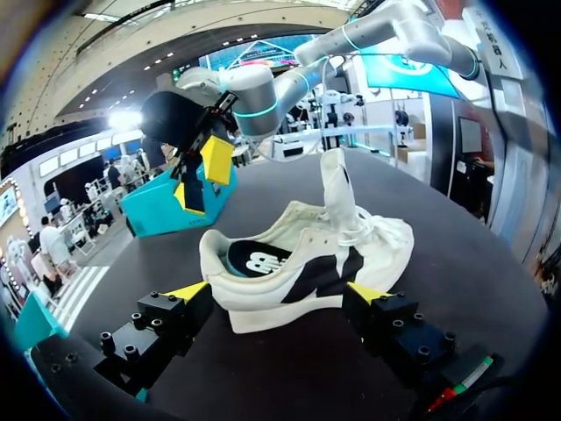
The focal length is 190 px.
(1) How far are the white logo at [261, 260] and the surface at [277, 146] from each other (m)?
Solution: Roughly 2.053 meters in a straight line.
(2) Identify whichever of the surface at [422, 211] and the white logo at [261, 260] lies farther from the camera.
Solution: The surface at [422, 211] is farther.
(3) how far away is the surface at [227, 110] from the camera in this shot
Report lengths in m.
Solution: Its depth is about 0.178 meters.
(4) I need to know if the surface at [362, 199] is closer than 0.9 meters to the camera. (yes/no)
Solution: yes
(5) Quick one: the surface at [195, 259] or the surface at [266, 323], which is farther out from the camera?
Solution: My answer is the surface at [195, 259].
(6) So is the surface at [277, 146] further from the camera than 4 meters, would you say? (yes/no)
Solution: no
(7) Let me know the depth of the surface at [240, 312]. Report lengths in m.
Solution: It's roughly 0.188 meters from the lens.
